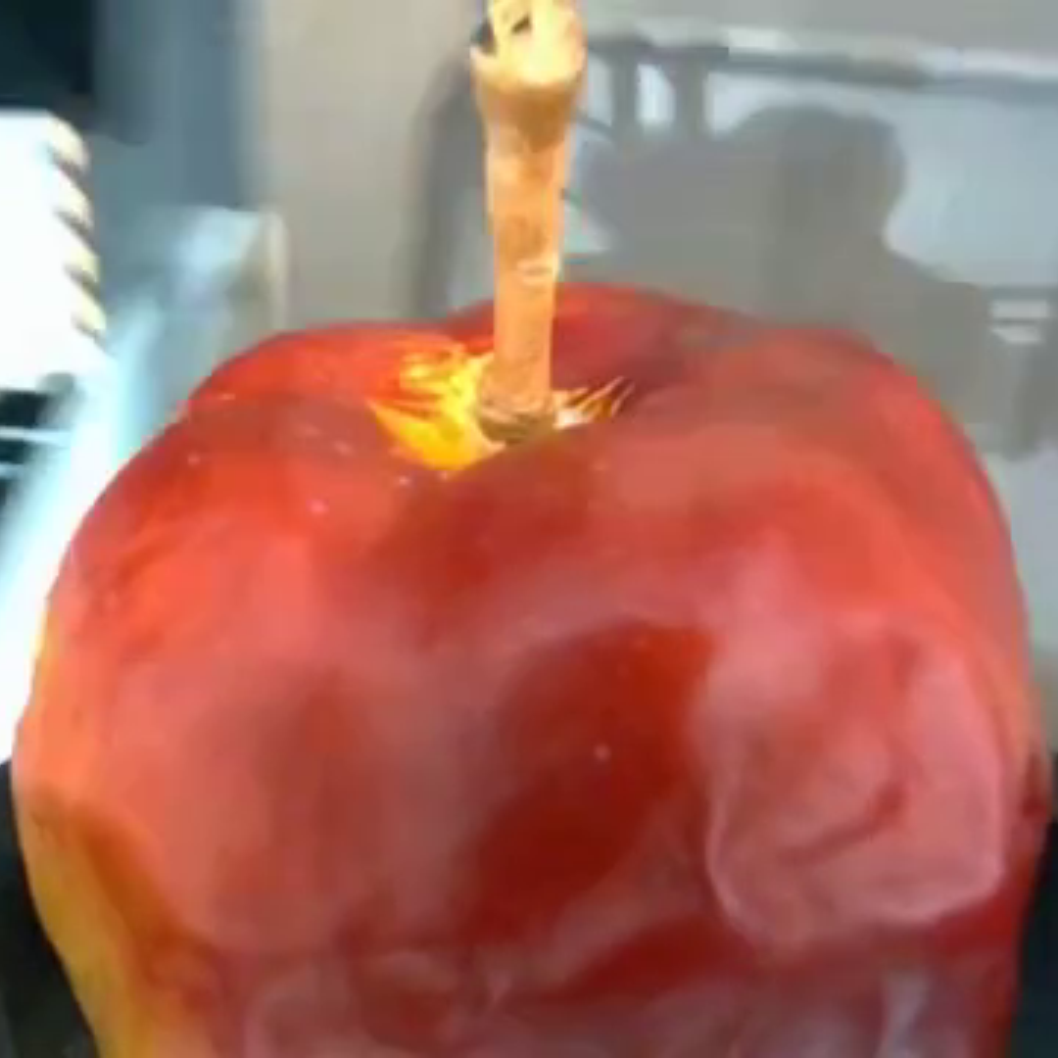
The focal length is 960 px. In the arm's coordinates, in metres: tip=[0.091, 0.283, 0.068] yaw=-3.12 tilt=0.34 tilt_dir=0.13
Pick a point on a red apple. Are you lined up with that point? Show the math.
Red apple: pixel (536, 759)
Where the gripper would land: (631, 481)
Error right in the image ≈ 0.012 m (measured in the arm's xy plane; from this camera angle, the point appears left of the landing spot)
Error up in the image ≈ 0.028 m (measured in the arm's xy plane; from this camera angle, the point appears below the landing spot)
Image right, in the arm's axes = (cos(yaw), sin(yaw)) = (cos(-3.12), sin(-3.12)) = (-1.000, -0.022)
Image up, in the arm's axes = (-sin(yaw), cos(yaw)) = (0.022, -1.000)
Move = error right * image right + error up * image up = 0.012 * (-1.000, -0.022) + 0.028 * (0.022, -1.000) = (-0.011, -0.028) m
New position = tip + move = (0.091, 0.283) + (-0.011, -0.028) = (0.080, 0.255) m
Distance to move = sqrt((-0.011)^2 + (-0.028)^2) = 0.030 m
Lined up (within 0.02 m)? 0.030 >= 0.02, so no
